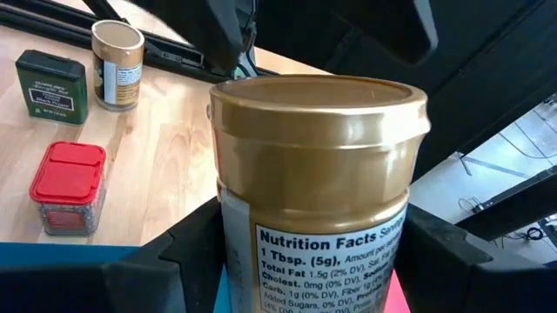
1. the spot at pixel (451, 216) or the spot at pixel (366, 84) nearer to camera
The spot at pixel (366, 84) is closer to the camera.
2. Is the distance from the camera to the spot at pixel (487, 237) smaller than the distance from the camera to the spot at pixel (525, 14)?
No
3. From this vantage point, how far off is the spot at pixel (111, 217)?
It's roughly 32.6 cm from the lens.
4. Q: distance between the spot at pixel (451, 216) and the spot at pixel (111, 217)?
About 234.3 cm.
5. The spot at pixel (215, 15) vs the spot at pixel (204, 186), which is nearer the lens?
The nearer one is the spot at pixel (215, 15).
